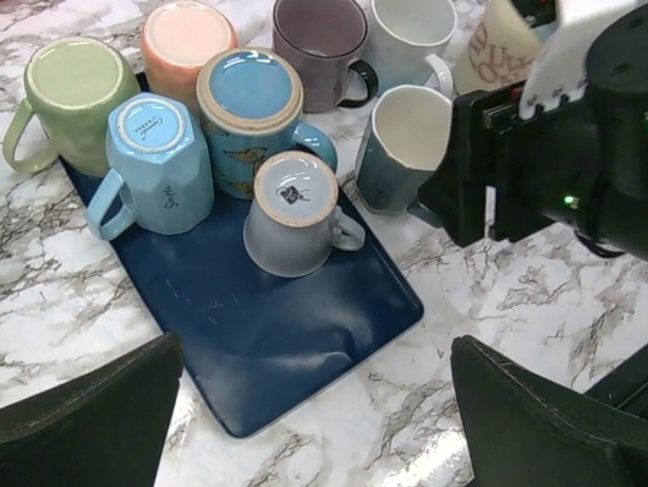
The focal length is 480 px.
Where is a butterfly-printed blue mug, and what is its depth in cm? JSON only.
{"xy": [250, 91], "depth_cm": 37.3}
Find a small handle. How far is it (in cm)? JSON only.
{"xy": [40, 162], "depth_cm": 43.0}
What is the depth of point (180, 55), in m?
0.400
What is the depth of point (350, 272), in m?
0.464
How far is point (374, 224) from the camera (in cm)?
48.7
